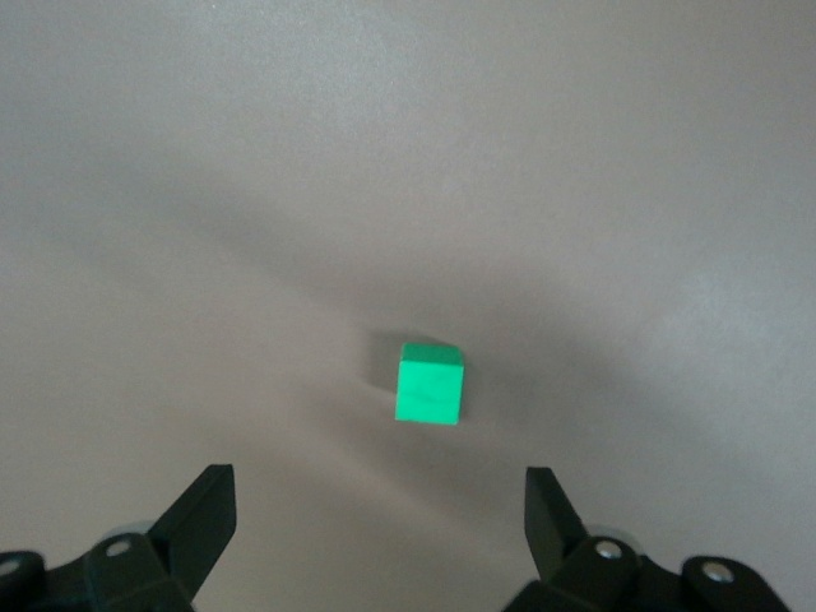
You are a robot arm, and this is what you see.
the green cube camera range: 0.256 metres.
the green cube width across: 0.033 metres.
